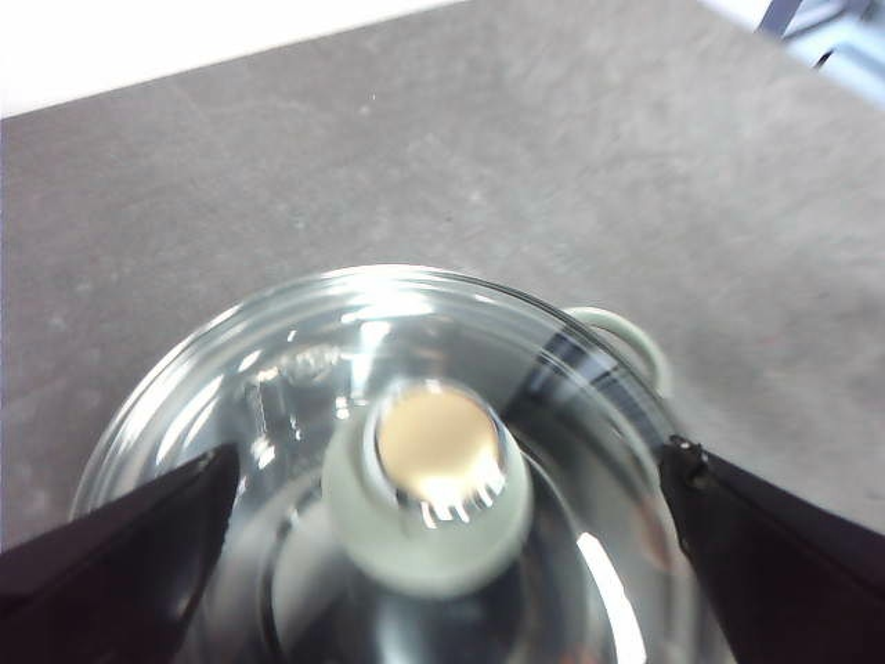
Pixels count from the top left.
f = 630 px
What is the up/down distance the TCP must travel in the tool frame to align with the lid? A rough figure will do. Down by 4 cm
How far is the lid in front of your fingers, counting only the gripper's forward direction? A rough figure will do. 4 cm
